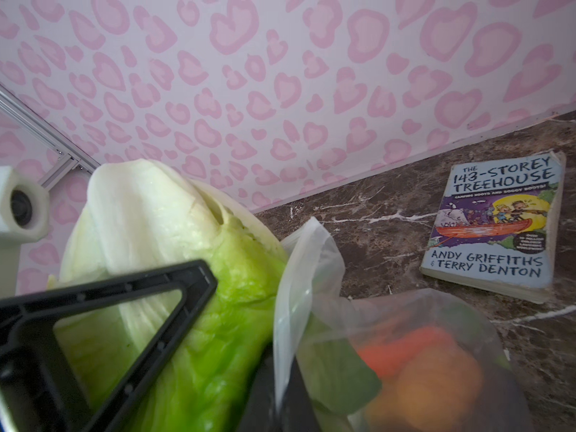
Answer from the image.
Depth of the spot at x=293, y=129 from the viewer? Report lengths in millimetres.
It's 552 mm away.
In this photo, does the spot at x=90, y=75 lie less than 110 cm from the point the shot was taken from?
yes
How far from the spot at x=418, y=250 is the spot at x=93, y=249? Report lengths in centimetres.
My estimate is 42.5 cm.
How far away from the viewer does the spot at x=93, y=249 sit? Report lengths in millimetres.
I'd estimate 106 mm.
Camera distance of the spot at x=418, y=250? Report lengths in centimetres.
Somewhere near 40.5 cm.
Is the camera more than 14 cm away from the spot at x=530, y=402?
yes
